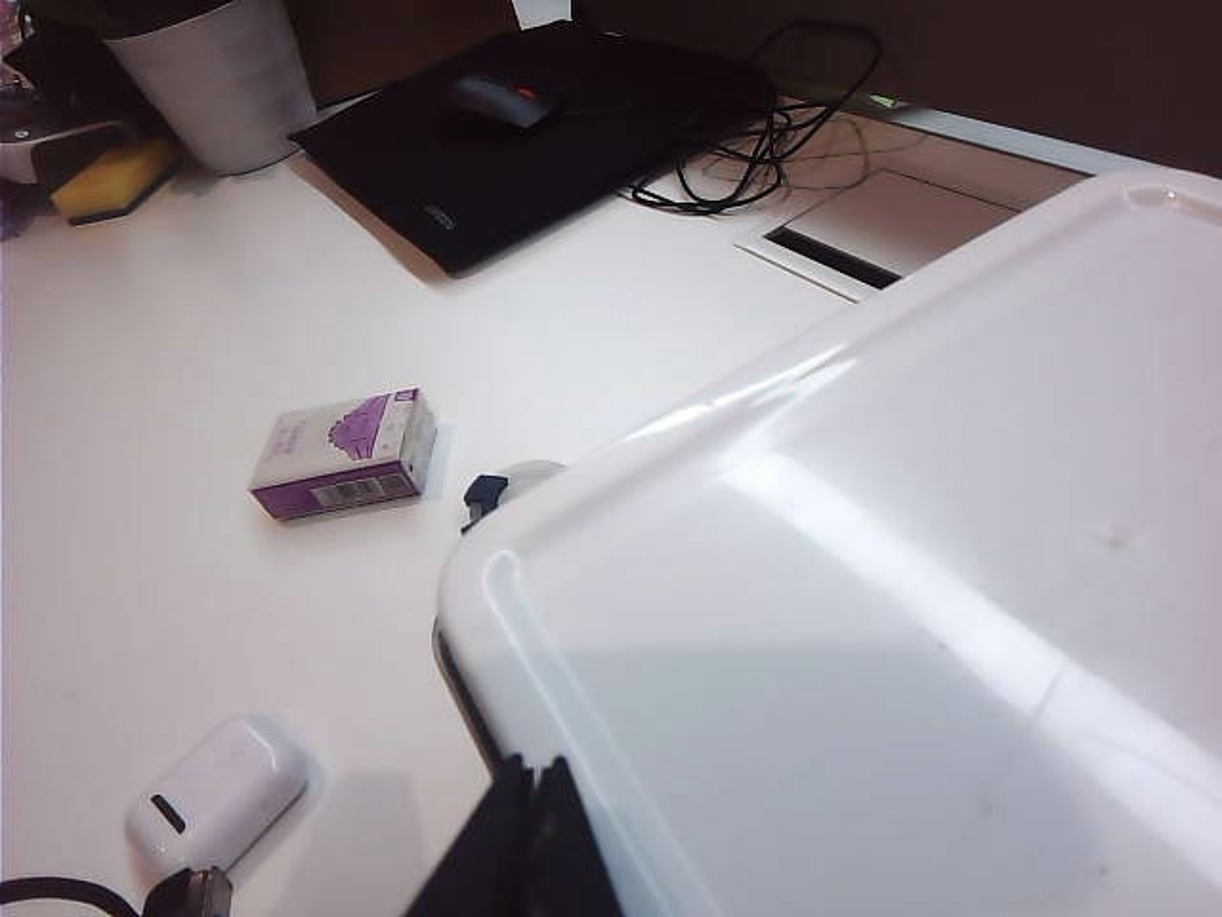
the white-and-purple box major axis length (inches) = 3.3
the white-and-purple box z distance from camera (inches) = 15.8
